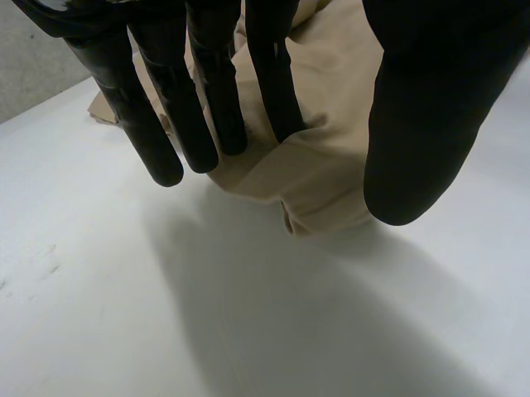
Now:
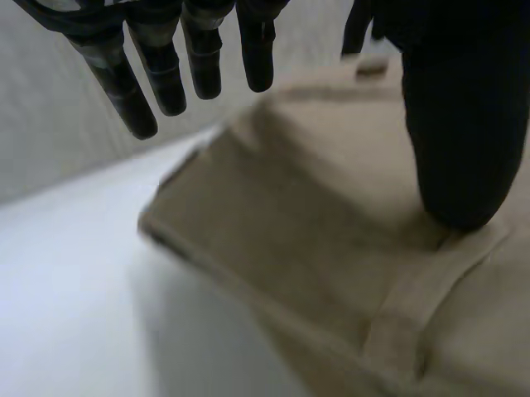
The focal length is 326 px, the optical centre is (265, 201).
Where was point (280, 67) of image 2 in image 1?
out of view
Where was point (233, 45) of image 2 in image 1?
out of view
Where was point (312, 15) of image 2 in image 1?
out of view
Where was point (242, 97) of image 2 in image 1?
out of view
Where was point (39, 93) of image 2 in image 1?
out of view
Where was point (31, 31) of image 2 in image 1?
out of view
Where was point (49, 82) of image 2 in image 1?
out of view
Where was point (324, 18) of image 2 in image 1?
out of view
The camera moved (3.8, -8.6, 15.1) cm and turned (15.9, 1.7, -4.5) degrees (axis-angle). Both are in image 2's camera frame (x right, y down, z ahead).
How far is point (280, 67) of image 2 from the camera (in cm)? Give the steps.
Same point in image 1: out of view, so can't triangulate
Depth by eye ~ 72.8 cm
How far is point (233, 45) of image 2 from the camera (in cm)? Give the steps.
Same point in image 1: out of view, so can't triangulate
Depth by eye ~ 66.0 cm
